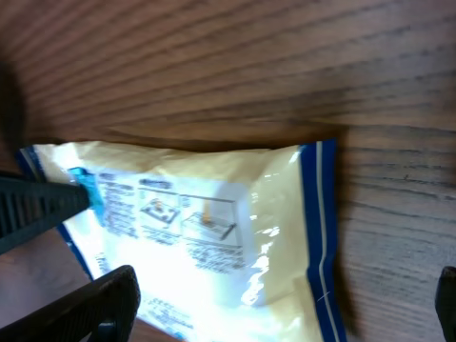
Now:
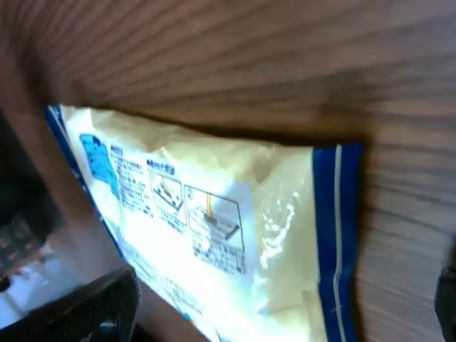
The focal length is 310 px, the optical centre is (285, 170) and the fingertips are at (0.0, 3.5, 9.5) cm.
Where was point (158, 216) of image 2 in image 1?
[143, 236]
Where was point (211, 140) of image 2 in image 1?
[206, 154]
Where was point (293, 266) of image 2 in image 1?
[286, 254]
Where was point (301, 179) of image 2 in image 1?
[290, 172]
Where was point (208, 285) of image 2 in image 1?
[203, 292]
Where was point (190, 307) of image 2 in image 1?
[182, 324]
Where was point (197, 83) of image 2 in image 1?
[178, 105]
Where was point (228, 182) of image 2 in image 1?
[223, 185]
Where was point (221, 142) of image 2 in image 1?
[215, 155]
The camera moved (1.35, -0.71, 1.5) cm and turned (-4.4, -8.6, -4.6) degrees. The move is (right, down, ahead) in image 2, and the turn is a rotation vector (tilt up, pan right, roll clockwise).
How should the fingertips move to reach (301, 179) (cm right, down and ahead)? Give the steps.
Match in image 1: (290, 172)
Lens distortion: small
With the camera's turn undone = (290, 172) rotated by (4.4, 8.6, 4.6) degrees = (338, 150)
Disparity in x = 338 - 301 = 37 px
Pixels from centre = 338 - 285 = 53 px
Depth = (focal length * move right - pixels from centre * move ahead) / disparity = (310 * 1.35 - 53 * 1.5) / 37 = (418.5 - 79.5) / 37 = 339 / 37 = 9.2 cm
Right of the camera = (x - centre x) * depth / focal length = (301 - 285) * 9.2 / 310 = 0.5 cm
Down from the camera = (y - centre y) * depth / focal length = (179 - 170) * 9.2 / 310 = 0.3 cm
Offset = (right, down, depth) - fingertips = (0.5, 0.3, 9.2) - (0.0, 3.5, 9.5) = (0.5, -3.2, -0.3) cm
Would closing now pinch that exact spot? no
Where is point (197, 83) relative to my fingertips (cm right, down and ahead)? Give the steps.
Match in image 1: (178, 105)
Lens distortion: small
With the camera's turn undone = (178, 105) rotated by (4.4, 8.6, 4.6) degrees = (233, 76)
Disparity in x = 233 - 197 = 36 px
Pixels from centre = 233 - 285 = -52 px
Depth = (focal length * move right - pixels from centre * move ahead) / disparity = (310 * 1.35 - (-52) * 1.5) / 36 = (418.5 - (-78)) / 36 = 496.5 / 36 = 13.8 cm
Right of the camera = (x - centre x) * depth / focal length = (197 - 285) * 13.8 / 310 = -3.9 cm
Down from the camera = (y - centre y) * depth / focal length = (83 - 170) * 13.8 / 310 = -3.9 cm
Offset = (right, down, depth) - fingertips = (-3.9, -3.9, 13.8) - (0.0, 3.5, 9.5) = (-3.9, -7.4, 4.3) cm
Would closing now pinch that exact spot? no
